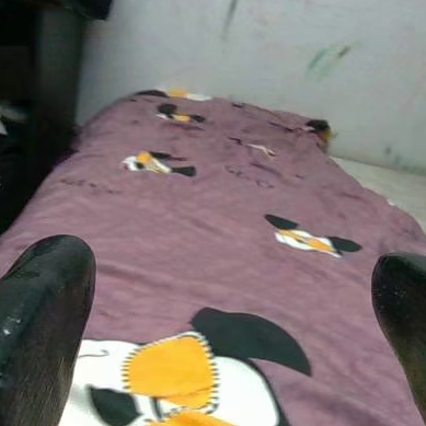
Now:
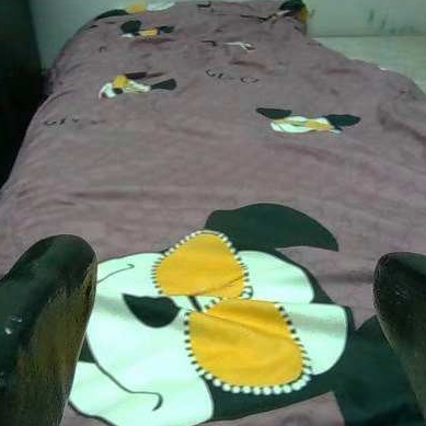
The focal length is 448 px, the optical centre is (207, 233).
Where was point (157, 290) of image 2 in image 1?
[123, 385]
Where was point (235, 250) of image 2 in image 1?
[213, 354]
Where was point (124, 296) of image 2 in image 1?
[89, 385]
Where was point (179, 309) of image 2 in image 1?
[139, 414]
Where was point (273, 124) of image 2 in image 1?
[277, 234]
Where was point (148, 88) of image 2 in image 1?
[168, 169]
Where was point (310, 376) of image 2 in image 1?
out of view
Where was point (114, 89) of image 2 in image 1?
[137, 163]
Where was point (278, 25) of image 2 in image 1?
[302, 139]
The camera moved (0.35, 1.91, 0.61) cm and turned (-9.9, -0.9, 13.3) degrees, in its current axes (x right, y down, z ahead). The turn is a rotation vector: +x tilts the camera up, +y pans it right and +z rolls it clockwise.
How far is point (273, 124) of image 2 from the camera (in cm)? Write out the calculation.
In image 1: (277, 234)
Lens distortion: small
Corrected for the turn = (277, 234) rotated by (9.9, 0.9, -13.3) degrees = (275, 139)
Shift in y = 139 - 124 = 15 px
Pixels from centre = 139 - 233 = -94 px
Depth = (focal length * move down - pixels from centre * move ahead) / shift = (448 * 1.91 - (-94) * 0.61) / 15 = (855.68 - (-57.34)) / 15 = 913.02 / 15 = 60.9 cm
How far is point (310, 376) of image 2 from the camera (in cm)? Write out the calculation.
In image 1: out of view, so can't triangulate
Depth: about 24.5 cm
